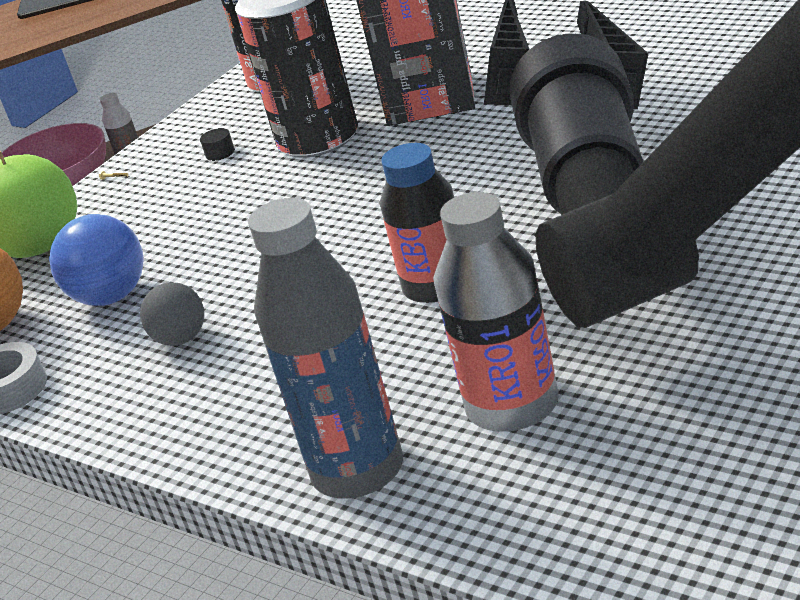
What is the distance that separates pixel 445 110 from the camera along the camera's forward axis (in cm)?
102.6

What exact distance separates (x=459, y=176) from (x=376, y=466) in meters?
0.317

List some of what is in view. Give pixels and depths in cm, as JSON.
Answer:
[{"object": "bottle", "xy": [322, 355], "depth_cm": 64.0}, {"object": "can", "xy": [299, 74], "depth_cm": 97.7}]

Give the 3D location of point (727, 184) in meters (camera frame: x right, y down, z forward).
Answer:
(0.148, -0.052, 0.604)

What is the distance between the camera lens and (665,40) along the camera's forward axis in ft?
3.458

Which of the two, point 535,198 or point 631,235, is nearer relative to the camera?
point 631,235

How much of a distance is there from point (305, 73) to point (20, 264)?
25.1cm

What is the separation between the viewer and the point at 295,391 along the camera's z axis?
65.7cm

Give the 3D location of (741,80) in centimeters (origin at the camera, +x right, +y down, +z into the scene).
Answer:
(14.5, -9.3, 56.8)

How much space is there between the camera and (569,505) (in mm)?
653

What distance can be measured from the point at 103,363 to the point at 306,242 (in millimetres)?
274

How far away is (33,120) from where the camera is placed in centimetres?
324.4

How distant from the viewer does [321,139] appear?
1.007 m

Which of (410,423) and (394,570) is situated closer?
(394,570)

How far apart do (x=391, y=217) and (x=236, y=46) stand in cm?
38.5

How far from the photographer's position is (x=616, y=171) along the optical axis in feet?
2.416

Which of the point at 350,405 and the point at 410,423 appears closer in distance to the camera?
the point at 350,405

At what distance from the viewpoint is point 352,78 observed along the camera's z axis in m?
1.122
